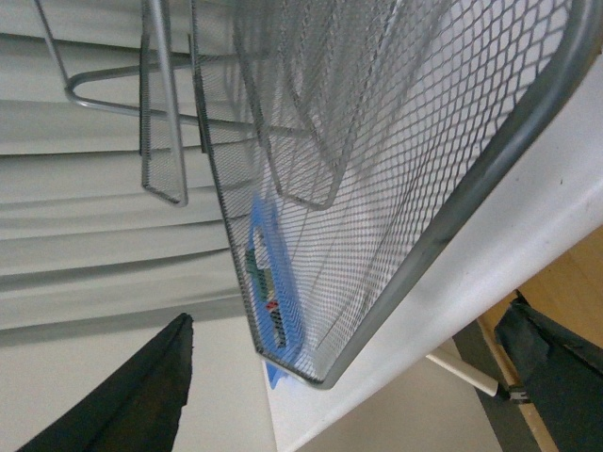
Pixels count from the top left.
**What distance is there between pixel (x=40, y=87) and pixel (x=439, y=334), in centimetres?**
roughly 52.6 centimetres

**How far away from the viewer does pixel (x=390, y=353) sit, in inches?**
roughly 12.9 inches

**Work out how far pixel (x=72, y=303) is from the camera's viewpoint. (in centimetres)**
roughly 90.3 centimetres

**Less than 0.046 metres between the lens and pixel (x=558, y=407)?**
nope

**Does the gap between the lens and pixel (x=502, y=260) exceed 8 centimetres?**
yep

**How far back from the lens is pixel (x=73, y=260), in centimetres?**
roughly 77.3 centimetres

